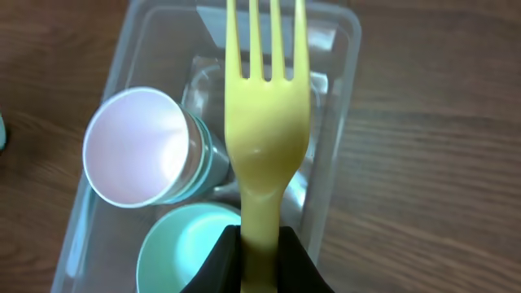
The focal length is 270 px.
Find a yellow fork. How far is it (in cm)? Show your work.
Position in the image: (266, 105)
Edge pixels: (227, 146), (307, 146)
Size in the image = 307 - 227 = 80 px
Real size ≈ 2.6 cm
Distance from the camera = focal length · real size / size in the image = 270 · 2.6 / 80 = 8.8 cm
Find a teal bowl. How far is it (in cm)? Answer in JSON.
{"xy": [183, 235], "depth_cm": 26.2}
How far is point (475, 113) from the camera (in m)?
0.249
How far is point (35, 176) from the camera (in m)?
0.332
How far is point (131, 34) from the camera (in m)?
0.214
